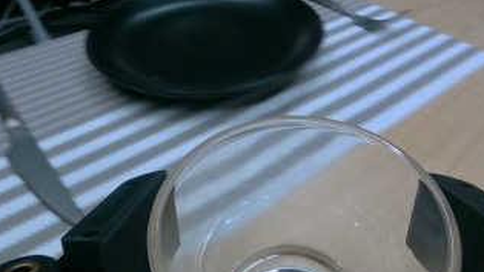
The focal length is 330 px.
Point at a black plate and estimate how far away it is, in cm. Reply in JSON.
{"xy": [206, 39], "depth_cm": 32.7}
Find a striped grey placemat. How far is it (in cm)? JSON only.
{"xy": [412, 66], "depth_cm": 30.8}
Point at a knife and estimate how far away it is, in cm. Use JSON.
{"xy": [25, 154], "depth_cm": 23.2}
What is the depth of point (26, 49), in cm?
32.6
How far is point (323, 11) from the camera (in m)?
0.381
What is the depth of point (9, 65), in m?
0.309
